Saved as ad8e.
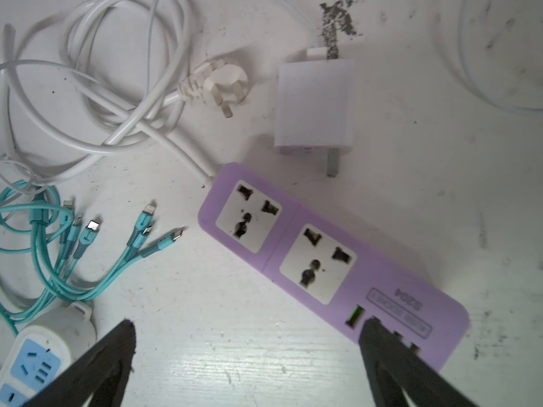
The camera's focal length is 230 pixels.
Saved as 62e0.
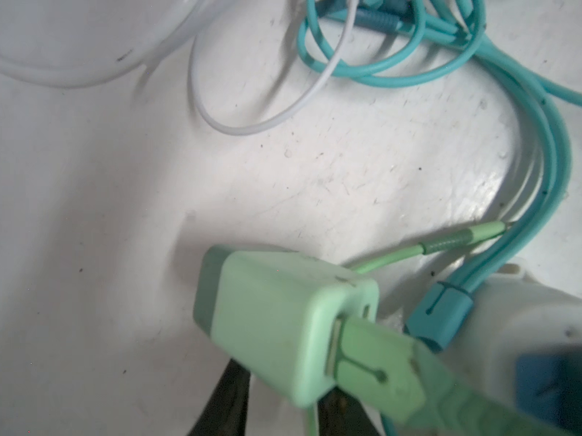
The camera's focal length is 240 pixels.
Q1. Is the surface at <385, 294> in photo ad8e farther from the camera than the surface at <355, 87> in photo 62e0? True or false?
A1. True

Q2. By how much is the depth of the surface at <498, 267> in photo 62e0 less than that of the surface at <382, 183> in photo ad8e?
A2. 2.6 inches

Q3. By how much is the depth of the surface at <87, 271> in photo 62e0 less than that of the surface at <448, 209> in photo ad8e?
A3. 1.9 inches

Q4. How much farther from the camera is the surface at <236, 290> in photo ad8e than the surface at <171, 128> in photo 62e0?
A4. 2.6 inches

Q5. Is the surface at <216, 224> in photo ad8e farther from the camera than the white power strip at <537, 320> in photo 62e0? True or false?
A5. True

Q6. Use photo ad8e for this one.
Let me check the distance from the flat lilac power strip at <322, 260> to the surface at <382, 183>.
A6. 2.7 inches

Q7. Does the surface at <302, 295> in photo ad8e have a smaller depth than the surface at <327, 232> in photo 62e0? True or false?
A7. False

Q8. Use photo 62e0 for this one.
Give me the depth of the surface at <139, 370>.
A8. 4.3 inches

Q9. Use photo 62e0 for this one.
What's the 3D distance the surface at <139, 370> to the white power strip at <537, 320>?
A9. 6.0 inches

